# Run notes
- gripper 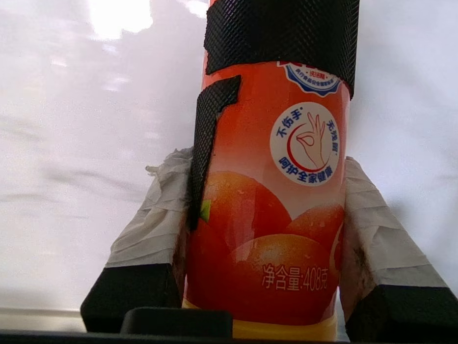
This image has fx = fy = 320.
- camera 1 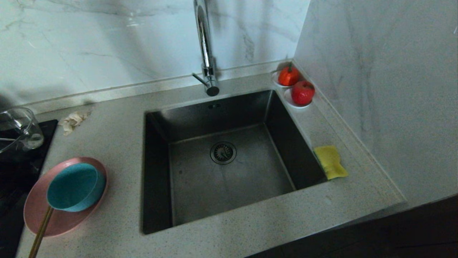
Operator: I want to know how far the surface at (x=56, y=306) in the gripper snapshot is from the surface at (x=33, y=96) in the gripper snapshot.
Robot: 0.356 m
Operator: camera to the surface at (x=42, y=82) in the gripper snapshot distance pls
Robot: 0.358 m
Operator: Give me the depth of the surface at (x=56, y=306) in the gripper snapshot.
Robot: 0.524 m
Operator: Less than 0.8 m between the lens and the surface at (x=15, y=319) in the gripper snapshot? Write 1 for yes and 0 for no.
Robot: 1
